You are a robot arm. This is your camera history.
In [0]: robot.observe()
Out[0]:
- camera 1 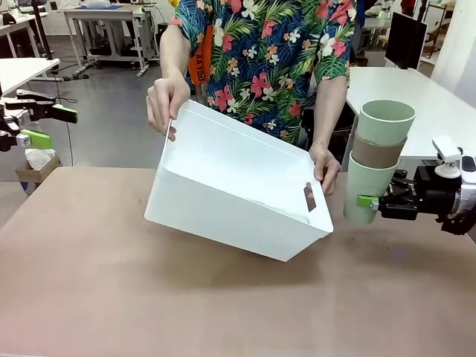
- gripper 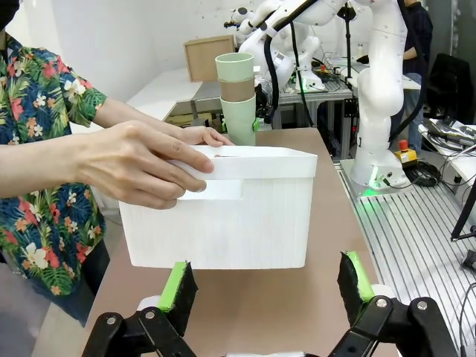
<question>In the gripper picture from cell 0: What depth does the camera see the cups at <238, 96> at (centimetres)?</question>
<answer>Approx. 60.6 cm</answer>
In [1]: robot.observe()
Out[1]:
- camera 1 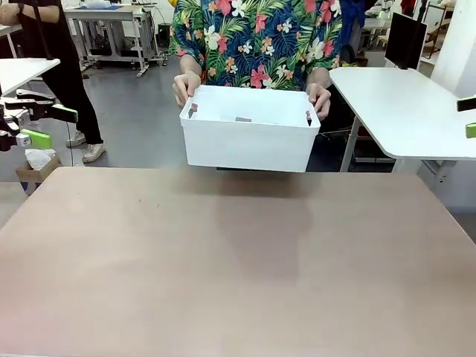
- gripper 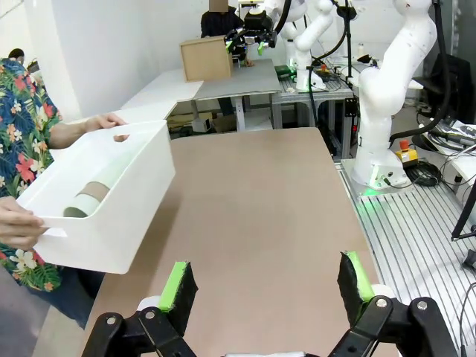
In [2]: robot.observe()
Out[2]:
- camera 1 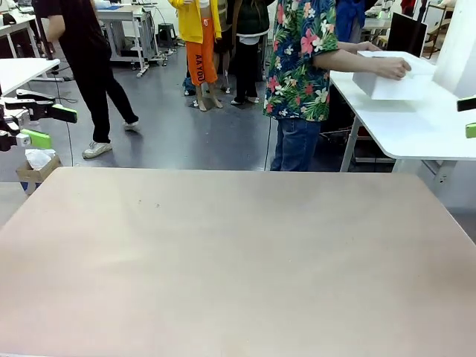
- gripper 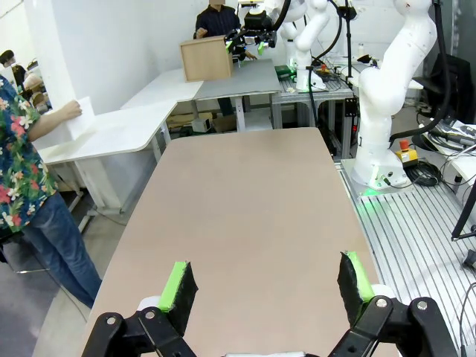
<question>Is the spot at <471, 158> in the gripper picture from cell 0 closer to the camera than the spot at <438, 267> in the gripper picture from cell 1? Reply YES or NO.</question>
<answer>NO</answer>
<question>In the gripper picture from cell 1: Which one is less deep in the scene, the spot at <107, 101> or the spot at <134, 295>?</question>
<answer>The spot at <134, 295></answer>
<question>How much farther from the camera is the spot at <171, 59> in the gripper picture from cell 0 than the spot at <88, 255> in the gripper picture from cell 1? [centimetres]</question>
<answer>288.8 cm</answer>
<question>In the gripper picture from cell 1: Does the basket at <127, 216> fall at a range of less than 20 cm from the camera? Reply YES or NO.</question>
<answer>NO</answer>
